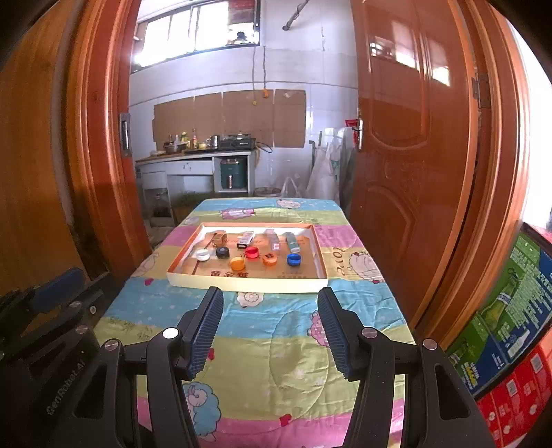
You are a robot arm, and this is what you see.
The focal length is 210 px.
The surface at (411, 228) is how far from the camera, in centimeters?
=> Its depth is about 64.1 centimeters.
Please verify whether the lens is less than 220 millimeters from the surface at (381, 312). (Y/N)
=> N.
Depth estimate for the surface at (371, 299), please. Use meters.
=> Maybe 0.348 meters.
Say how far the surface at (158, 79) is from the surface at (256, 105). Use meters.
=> 1.336 meters or so.
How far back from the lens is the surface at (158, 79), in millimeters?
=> Approximately 1781 millimeters.
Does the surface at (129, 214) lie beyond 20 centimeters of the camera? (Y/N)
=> Y.
